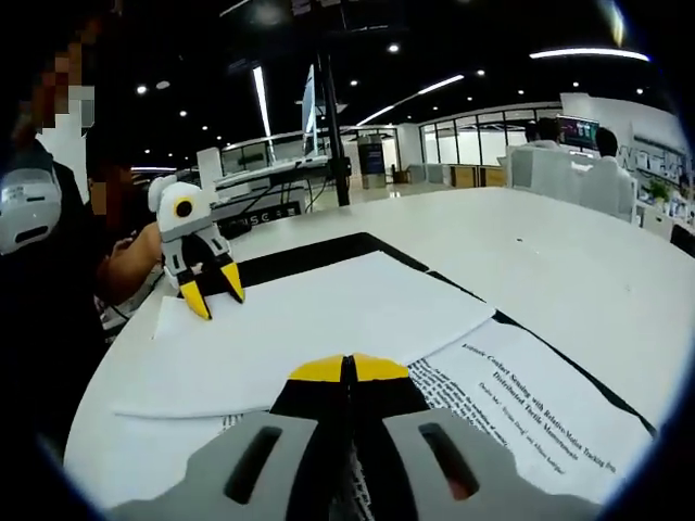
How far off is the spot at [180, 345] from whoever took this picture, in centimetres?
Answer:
About 15.7 centimetres.
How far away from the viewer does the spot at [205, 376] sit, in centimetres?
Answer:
Estimated at 12.6 centimetres.
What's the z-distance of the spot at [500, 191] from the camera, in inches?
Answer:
Its depth is about 28.9 inches.
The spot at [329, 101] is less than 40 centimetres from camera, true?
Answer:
no
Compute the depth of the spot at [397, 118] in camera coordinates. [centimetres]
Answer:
Around 507.5 centimetres.
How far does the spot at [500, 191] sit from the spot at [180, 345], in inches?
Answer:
roughly 39.6 inches
